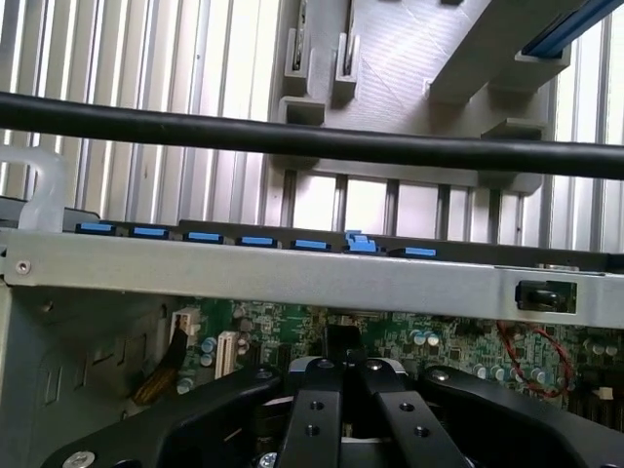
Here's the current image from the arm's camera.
depth to the spot at pixel (198, 221) ... 0.28 m
real distance the spot at pixel (299, 57) to the spot at pixel (119, 409) ... 0.25 m
estimated depth of the spot at pixel (567, 122) ... 0.30 m
the spot at pixel (81, 142) depth ... 0.29 m
dist the spot at pixel (221, 215) to the spot at pixel (198, 221) ... 0.02 m
